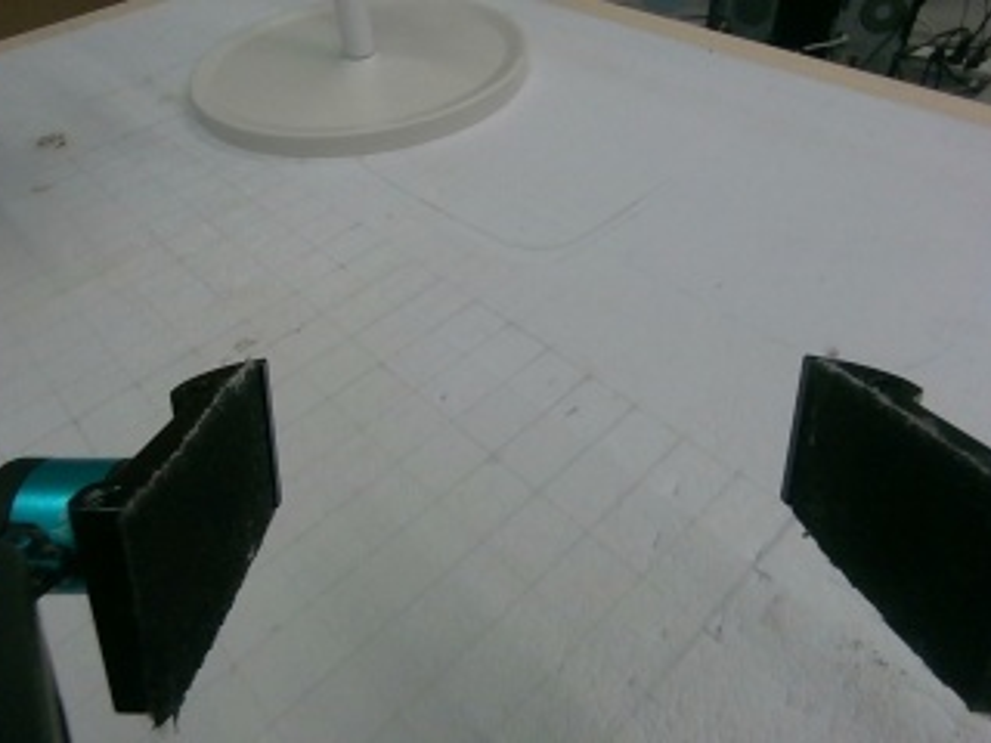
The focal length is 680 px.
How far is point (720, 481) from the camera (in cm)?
20.3
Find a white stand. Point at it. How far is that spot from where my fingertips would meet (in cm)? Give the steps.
Where the fingertips would meet: at (515, 409), depth ≈ 11.2 cm
White stand: at (314, 88), depth ≈ 38.8 cm
Ahead = object depth − fingertip depth = 38.8 − 11.2 = 27.6 cm
Right of the fingertips ≈ -9.4 cm
Down from the fingertips ≈ -17.0 cm
Total distance = √(ahead² + right² + down²) = √(27.6² + (-9.4)² + (-17.0)²) = 33.8 cm
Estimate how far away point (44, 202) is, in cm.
34.3
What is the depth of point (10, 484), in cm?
7.6
